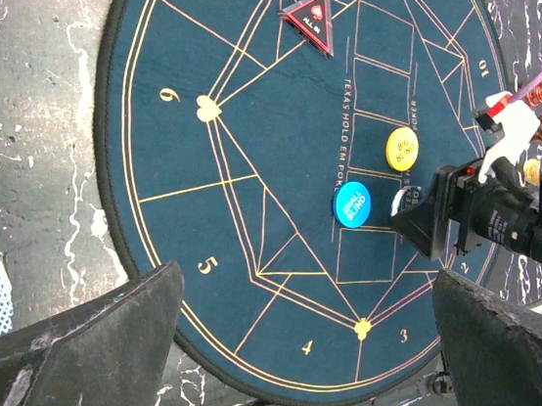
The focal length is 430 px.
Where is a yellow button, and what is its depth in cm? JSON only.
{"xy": [402, 142], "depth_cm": 49.9}
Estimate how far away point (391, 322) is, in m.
0.517
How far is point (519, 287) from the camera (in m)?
0.697
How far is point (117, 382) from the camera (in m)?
0.095
